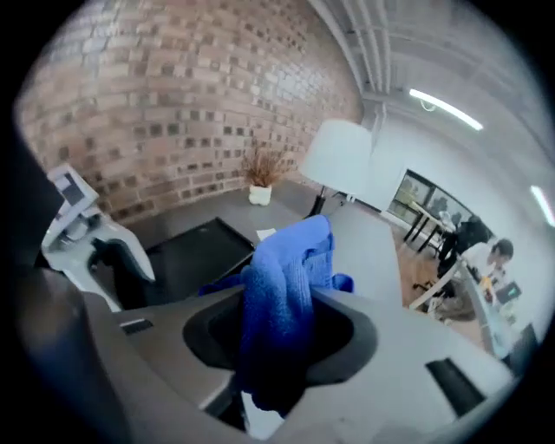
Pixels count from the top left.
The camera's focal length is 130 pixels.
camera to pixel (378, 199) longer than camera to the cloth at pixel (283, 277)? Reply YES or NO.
YES
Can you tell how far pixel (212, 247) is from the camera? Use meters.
Around 0.239 m.
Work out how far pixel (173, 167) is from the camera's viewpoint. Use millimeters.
It's roughly 451 mm from the lens.
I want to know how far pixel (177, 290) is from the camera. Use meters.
I'd say 0.156 m.
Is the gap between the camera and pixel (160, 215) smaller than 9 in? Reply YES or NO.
NO
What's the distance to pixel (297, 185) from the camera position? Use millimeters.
Depth: 934 mm.
